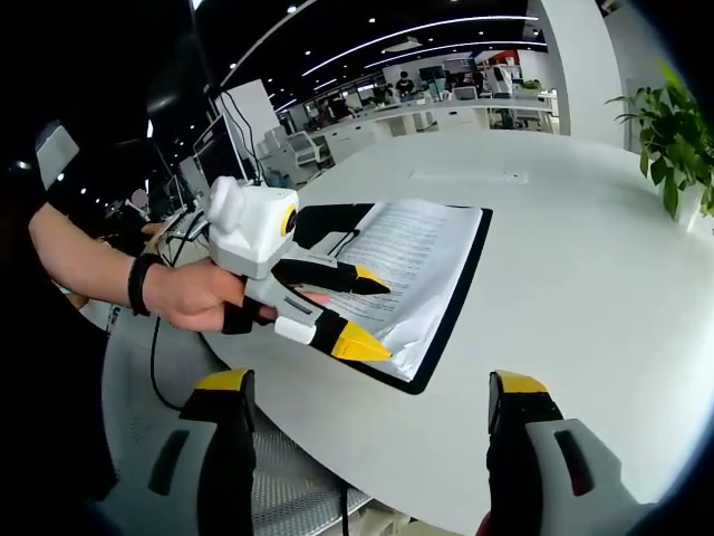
Q: What distance is the folder at pixel (446, 324) from the camera at? A rough figure will do. Write numbers in words.
A: twenty-three centimetres
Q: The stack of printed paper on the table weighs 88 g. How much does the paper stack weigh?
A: 88 g
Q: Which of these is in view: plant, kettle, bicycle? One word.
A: Plant
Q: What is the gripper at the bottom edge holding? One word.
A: Nothing
Q: In this image, which is closer: point (286, 151) or point (509, 326)?
A: point (509, 326)
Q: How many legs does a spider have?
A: A spider has eight legs.
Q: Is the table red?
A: No, the table is white.
